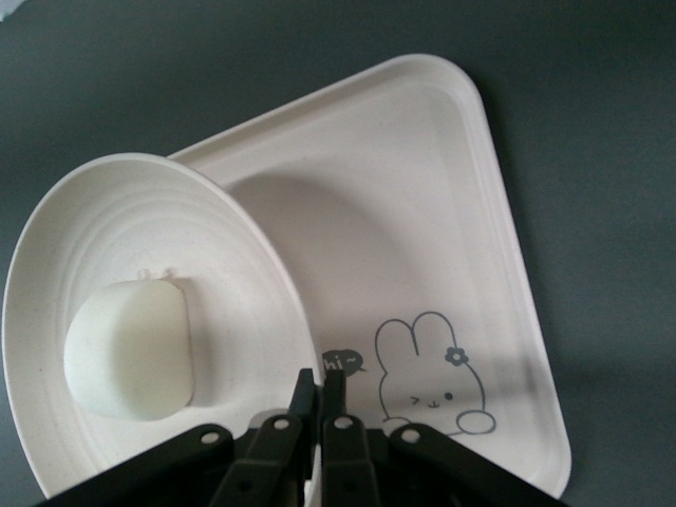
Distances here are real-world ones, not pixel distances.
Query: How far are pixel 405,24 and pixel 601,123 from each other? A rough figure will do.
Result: ~101 mm
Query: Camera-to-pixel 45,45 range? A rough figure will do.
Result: The camera is 292 mm from pixel 45,45.
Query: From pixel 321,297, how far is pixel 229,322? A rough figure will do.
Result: Around 48 mm, point to point.
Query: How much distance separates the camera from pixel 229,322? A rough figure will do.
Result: Approximately 203 mm.
